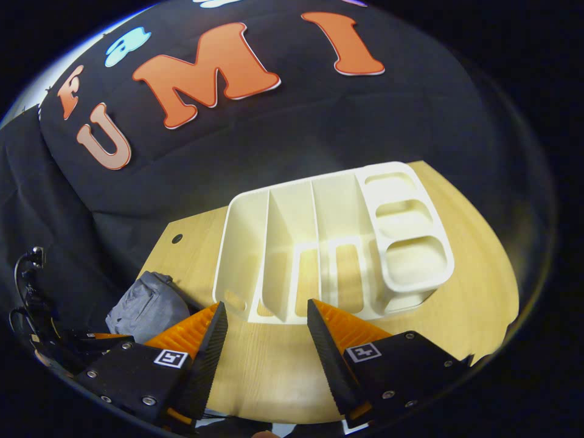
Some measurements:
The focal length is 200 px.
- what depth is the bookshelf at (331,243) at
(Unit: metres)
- About 0.403 m from the camera.
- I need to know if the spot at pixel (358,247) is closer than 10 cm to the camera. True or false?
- false
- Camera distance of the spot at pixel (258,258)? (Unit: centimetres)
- 39.0 cm or so.
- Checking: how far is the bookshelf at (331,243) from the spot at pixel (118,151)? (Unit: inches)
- Roughly 29.8 in.
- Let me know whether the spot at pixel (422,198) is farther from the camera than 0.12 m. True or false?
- true
